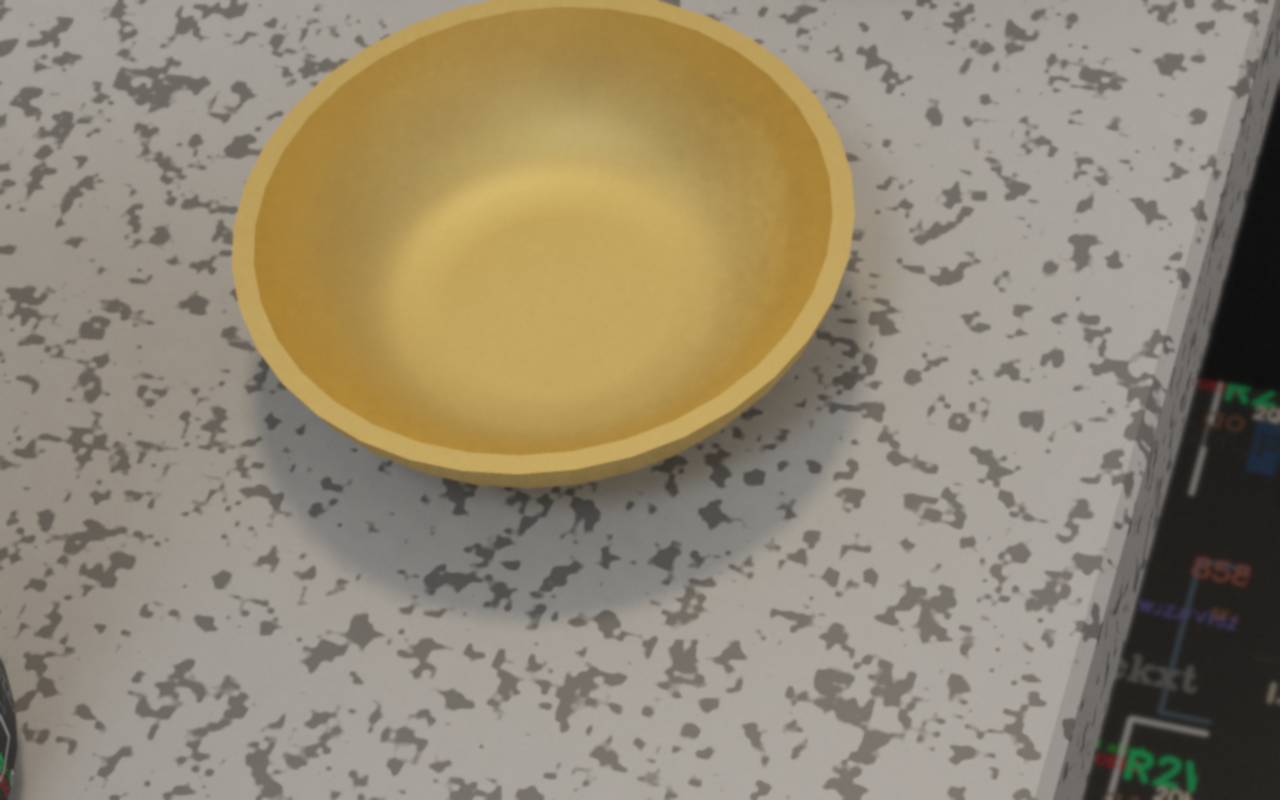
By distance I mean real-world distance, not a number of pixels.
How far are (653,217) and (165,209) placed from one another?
2.87 inches

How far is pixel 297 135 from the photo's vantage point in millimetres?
532

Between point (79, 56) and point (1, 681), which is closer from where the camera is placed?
point (1, 681)

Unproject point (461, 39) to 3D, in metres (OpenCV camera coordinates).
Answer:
(-0.026, -0.052, 0.543)

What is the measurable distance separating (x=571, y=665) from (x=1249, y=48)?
0.466 ft

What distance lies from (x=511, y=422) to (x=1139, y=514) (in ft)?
0.284

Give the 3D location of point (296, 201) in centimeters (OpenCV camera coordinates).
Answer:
(-4.8, -2.8, 53.2)

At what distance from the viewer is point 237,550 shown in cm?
51.7

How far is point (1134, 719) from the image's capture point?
1.373 metres

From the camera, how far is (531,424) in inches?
20.49

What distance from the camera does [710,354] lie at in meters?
0.524

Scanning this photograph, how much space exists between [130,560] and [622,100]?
9.7cm

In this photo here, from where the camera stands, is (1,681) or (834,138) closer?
(1,681)

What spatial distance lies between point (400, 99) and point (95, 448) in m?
0.066

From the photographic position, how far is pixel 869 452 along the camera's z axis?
0.517 metres

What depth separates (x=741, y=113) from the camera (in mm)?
537

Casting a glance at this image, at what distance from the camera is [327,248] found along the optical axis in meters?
0.535

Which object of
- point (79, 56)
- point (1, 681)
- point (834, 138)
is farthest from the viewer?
point (79, 56)

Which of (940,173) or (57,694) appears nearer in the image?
(57,694)

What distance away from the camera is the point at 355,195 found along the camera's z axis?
0.540 meters

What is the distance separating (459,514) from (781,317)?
51mm

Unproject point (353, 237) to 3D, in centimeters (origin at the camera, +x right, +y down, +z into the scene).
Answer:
(-4.1, -2.3, 53.8)

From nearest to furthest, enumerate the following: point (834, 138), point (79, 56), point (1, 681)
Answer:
point (1, 681) → point (834, 138) → point (79, 56)
